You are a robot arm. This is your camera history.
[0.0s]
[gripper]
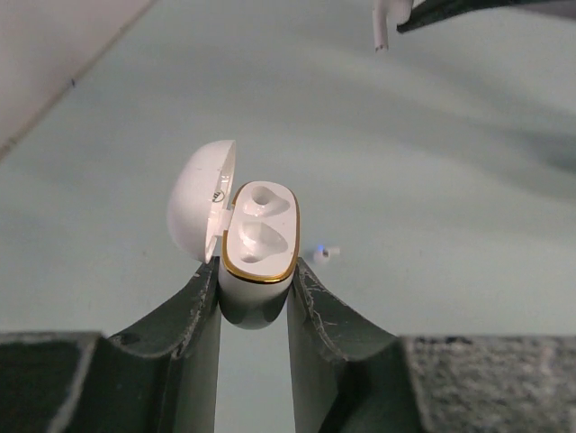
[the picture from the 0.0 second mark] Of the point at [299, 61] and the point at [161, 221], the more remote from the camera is the point at [299, 61].
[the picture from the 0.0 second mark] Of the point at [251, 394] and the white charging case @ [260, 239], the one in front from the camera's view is the white charging case @ [260, 239].
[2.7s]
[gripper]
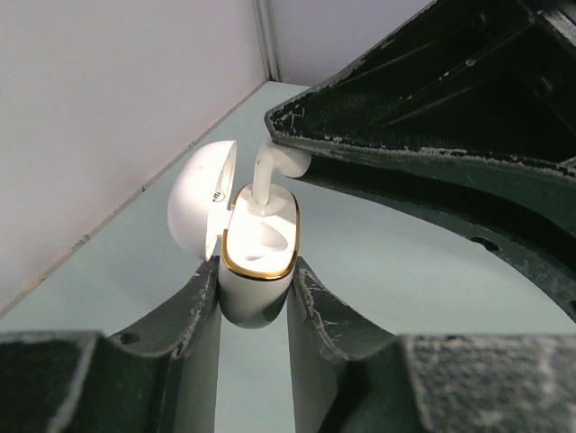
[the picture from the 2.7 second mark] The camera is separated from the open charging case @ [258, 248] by 4 in.
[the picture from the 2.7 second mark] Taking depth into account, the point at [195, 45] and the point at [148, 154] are 9 in apart.
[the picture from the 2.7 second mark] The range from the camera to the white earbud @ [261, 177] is 5 in.
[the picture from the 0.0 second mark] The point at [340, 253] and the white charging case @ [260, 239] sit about 12 in from each other.
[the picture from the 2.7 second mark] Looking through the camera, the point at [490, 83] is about 5 in away.
